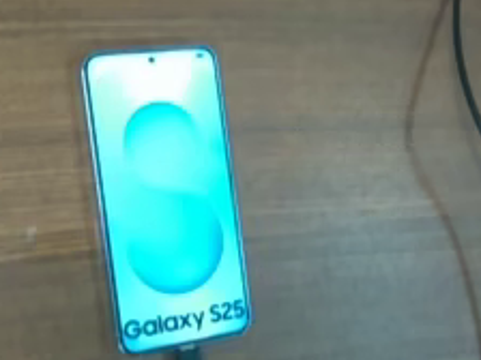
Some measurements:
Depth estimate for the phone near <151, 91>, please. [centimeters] about 34.2 centimeters
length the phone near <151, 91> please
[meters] about 0.145 meters
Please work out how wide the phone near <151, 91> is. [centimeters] about 7.0 centimeters
